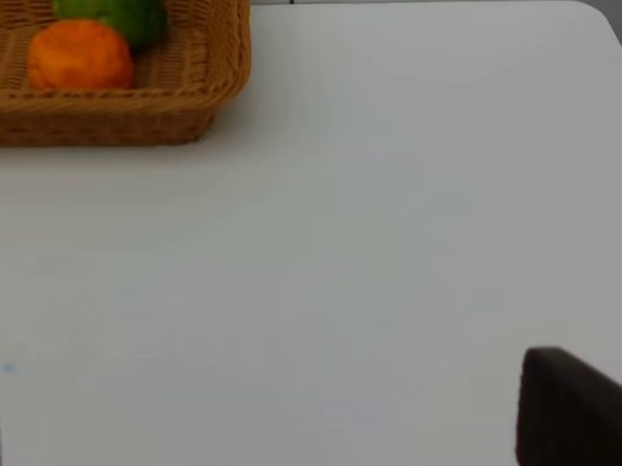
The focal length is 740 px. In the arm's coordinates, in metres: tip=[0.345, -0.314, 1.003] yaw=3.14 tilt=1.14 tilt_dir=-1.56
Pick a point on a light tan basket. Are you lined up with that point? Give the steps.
Light tan basket: pixel (49, 120)
Going straight down, the gripper lands: below the image
Gap right in the image ≈ -0.125 m
Gap up in the image ≈ 0.340 m
Image right, in the arm's axes = (cos(yaw), sin(yaw)) = (cos(3.14), sin(3.14)) = (-1.000, 0.002)
Image up, in the arm's axes = (-sin(yaw), cos(yaw)) = (-0.002, -1.000)
Move = gap right × image right + gap up × image up = -0.125 × (-1.000, 0.002) + 0.340 × (-0.002, -1.000) = (0.124, -0.340) m
Target = tip + move = (0.345, -0.314) + (0.124, -0.340) = (0.469, -0.654) m
Length of the move = √(0.124² + (-0.340)²) = 0.362 m
Lined up (within 0.02 m)? 0.362 ≥ 0.02, so no
